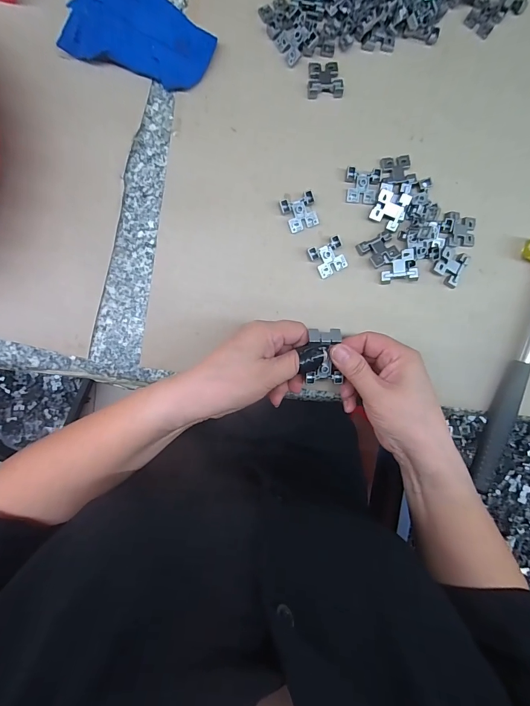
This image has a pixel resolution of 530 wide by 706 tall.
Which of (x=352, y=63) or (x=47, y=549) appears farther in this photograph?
(x=352, y=63)

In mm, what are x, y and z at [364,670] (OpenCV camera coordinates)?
(43, 138, 146)

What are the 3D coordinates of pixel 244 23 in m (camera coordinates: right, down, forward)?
(-0.019, -0.303, 0.309)

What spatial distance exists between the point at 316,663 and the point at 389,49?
0.465 m

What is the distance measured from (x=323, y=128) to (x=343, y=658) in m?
0.387

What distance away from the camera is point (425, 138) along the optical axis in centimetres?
32.7

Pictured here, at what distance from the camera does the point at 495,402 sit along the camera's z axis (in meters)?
0.329

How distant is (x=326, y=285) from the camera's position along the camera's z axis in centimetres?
31.9

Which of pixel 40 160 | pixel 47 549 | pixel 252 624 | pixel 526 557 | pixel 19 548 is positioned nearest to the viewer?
pixel 252 624

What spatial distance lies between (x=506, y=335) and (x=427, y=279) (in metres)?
0.098

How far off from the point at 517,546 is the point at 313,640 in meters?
0.638

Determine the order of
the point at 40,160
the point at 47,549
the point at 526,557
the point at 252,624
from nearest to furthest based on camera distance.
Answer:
1. the point at 252,624
2. the point at 47,549
3. the point at 40,160
4. the point at 526,557

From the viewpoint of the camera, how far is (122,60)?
0.965 feet

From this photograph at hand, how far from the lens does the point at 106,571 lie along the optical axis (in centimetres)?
16.4

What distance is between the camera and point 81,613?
0.483 ft

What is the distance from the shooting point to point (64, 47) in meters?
0.291

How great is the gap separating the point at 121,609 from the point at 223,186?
31.6 centimetres

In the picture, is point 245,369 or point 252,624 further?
point 245,369

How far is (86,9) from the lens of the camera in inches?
11.16

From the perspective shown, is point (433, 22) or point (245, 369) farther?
point (433, 22)

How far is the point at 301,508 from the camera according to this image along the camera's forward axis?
234mm

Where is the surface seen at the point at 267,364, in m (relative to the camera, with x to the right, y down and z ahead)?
(0.002, 0.008, 0.253)

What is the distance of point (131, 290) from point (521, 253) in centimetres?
37.9
